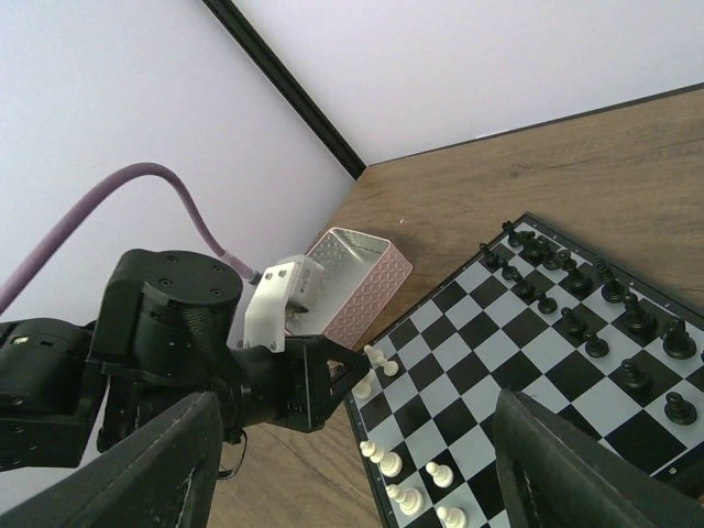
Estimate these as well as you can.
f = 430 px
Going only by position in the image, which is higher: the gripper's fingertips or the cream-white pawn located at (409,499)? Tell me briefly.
The gripper's fingertips are higher in the image.
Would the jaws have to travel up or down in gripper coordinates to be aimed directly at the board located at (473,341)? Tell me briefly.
It's down.
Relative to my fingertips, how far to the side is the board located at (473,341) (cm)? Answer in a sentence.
In the left-right direction, the board located at (473,341) is displaced from the claw by 11.0cm to the right.
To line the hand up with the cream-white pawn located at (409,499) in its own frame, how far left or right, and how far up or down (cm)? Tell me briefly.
Move 4.2cm to the right and 23.0cm down.
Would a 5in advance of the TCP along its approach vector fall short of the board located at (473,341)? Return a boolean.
true
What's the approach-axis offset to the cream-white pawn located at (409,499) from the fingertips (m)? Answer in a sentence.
For the fingertips to be even with the cream-white pawn located at (409,499), the arm must advance 0.147m.
